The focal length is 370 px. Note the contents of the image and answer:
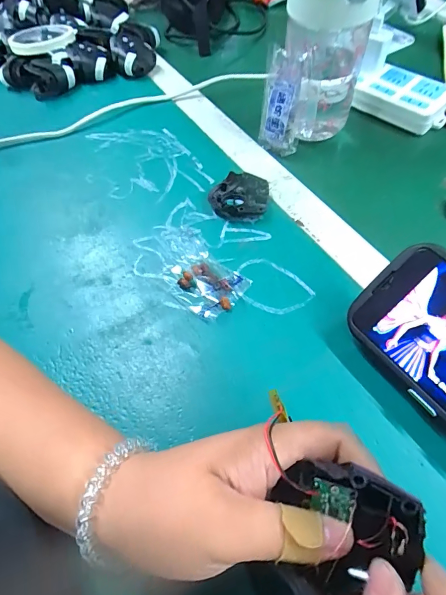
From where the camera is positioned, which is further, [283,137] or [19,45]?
[19,45]

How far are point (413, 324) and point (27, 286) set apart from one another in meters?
0.330

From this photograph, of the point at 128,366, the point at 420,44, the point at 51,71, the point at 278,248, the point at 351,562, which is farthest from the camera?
the point at 420,44

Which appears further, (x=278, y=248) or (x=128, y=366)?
(x=278, y=248)

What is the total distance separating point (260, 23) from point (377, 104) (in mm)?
312

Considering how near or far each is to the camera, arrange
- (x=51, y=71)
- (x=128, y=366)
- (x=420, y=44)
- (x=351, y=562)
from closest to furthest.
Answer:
(x=351, y=562)
(x=128, y=366)
(x=51, y=71)
(x=420, y=44)

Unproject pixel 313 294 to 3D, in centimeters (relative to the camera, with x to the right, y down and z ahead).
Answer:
(7.8, -0.3, 31.9)

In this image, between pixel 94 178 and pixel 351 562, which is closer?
pixel 351 562

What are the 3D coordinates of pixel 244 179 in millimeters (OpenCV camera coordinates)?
(23, -123, 386)

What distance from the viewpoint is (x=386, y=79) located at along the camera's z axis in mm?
463

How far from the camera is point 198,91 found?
1.639 ft

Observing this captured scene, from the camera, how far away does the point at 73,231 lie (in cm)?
37.8

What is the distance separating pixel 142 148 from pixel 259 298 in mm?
253

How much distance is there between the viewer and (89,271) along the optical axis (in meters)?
0.350

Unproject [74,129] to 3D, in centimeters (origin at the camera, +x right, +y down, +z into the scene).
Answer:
(-18.6, -21.1, 46.5)

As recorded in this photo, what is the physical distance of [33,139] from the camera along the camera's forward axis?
466 millimetres

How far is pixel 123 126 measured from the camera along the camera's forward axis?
473 millimetres

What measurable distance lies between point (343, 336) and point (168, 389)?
14.6 centimetres

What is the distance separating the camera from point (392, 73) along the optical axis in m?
0.466

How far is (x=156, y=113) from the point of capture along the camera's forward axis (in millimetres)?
486

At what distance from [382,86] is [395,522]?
48.2 cm

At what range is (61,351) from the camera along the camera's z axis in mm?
307

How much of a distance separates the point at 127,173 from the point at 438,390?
0.366 meters
